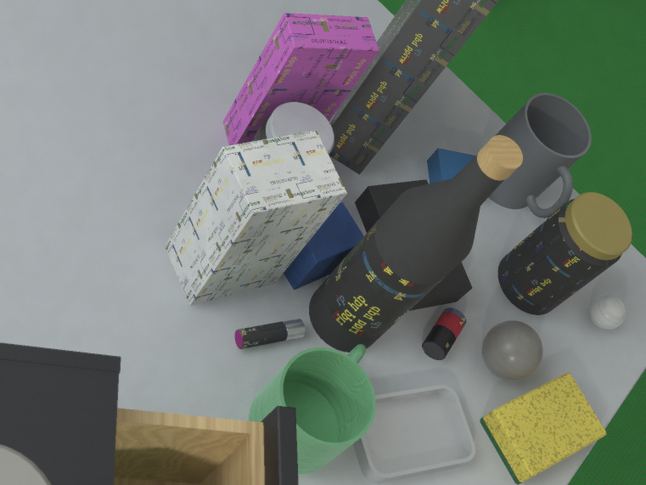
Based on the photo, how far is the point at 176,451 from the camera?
0.679 metres

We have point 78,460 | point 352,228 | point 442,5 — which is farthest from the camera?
point 352,228

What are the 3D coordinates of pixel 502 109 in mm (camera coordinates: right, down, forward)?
(423, -313, 2520)

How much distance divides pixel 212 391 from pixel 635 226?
1768 millimetres

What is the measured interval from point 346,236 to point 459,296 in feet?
0.498

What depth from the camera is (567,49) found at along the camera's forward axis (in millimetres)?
2720

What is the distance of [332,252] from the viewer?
1.005 metres

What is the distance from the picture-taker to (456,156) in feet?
3.860

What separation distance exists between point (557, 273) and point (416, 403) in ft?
0.639

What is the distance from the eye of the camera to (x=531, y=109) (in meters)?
1.177

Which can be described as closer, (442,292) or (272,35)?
(272,35)

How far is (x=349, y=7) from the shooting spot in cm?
126.0

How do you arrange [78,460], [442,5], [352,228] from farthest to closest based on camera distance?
[352,228] → [442,5] → [78,460]

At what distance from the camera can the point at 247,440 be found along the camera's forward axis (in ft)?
2.171

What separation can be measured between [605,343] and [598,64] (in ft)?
5.636

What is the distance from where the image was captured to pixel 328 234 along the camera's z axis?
101.3 centimetres

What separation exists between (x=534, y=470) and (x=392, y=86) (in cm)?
39.0

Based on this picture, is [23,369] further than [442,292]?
No

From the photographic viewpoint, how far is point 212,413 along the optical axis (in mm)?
945

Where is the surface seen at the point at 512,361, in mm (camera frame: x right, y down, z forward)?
(184, 116, 1043)

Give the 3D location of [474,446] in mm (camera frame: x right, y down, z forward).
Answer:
(143, 193, 1016)

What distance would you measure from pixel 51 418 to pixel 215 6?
2.295 feet
